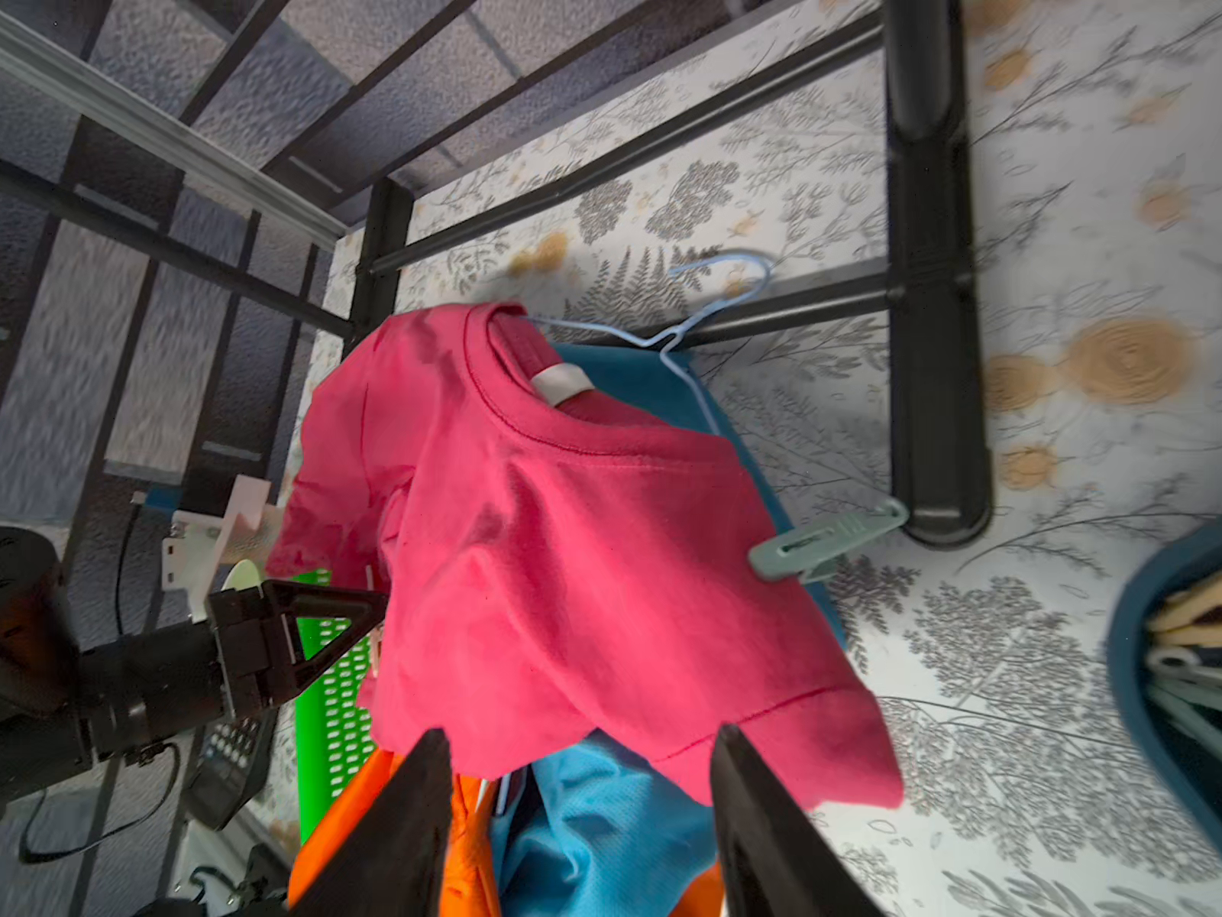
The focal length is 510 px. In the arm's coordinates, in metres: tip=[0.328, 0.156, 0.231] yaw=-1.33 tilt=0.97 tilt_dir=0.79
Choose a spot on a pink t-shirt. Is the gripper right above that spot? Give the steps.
Pink t-shirt: pixel (555, 533)
Going straight down, the gripper lands at: (749, 711)
Offset right in the image ≈ -0.073 m
Offset up in the image ≈ 0.060 m
Image right, in the arm's axes = (cos(yaw), sin(yaw)) = (cos(-1.33), sin(-1.33)) = (0.238, -0.971)
Image up, in the arm's axes = (-sin(yaw), cos(yaw)) = (0.971, 0.238)
Move = offset right · image right + offset up · image up = -0.073 · (0.238, -0.971) + 0.060 · (0.971, 0.238) = (0.041, 0.085) m
Goal = tip + move = (0.328, 0.156) + (0.041, 0.085) = (0.369, 0.241) m
Distance to move = √(0.041² + 0.085²) = 0.094 m
Lined up (within 0.02 m)? 0.094 ≥ 0.02, so no
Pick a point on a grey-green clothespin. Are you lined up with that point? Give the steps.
Grey-green clothespin: pixel (774, 555)
Going straight down, the gripper lands at: (749, 711)
Offset right in the image ≈ 0.009 m
Offset up in the image ≈ 0.046 m
Image right, in the arm's axes = (cos(yaw), sin(yaw)) = (cos(-1.33), sin(-1.33)) = (0.238, -0.971)
Image up, in the arm's axes = (-sin(yaw), cos(yaw)) = (0.971, 0.238)
Move = offset right · image right + offset up · image up = 0.009 · (0.238, -0.971) + 0.046 · (0.971, 0.238) = (0.047, 0.002) m
Goal = tip + move = (0.328, 0.156) + (0.047, 0.002) = (0.375, 0.158) m
Distance to move = √(0.047² + 0.002²) = 0.047 m
Lined up (within 0.02 m)? 0.047 ≥ 0.02, so no
